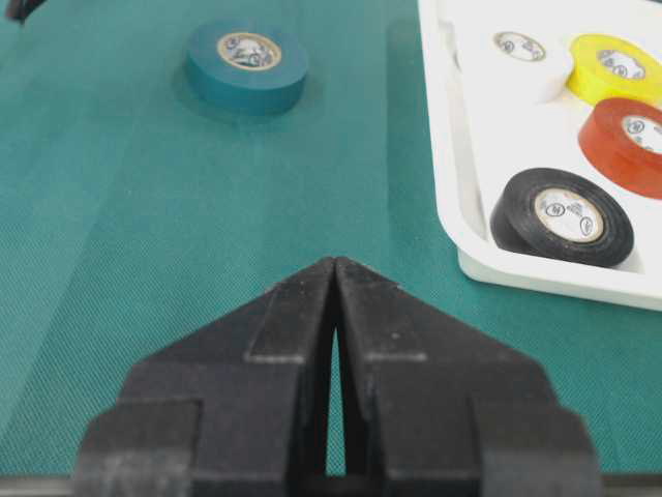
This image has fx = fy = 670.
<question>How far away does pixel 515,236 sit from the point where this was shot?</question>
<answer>33.6 centimeters</answer>
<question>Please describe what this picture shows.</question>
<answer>A dark gripper extends over a green cloth surface on which a blue-teal roll of tape rests apart from a white tray holding white, yellow, red and black rolls.</answer>
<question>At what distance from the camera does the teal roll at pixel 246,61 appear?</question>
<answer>38.1 centimeters</answer>
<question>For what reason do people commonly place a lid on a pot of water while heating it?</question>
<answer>A lid retains heat, so the water comes to a boil more quickly.</answer>
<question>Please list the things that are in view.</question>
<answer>Rolls of tape, white tray, green cloth surface, dark gripper</answer>
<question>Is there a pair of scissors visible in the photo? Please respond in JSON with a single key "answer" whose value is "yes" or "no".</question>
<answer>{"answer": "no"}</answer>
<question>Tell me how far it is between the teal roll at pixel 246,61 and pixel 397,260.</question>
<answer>14.6 centimeters</answer>
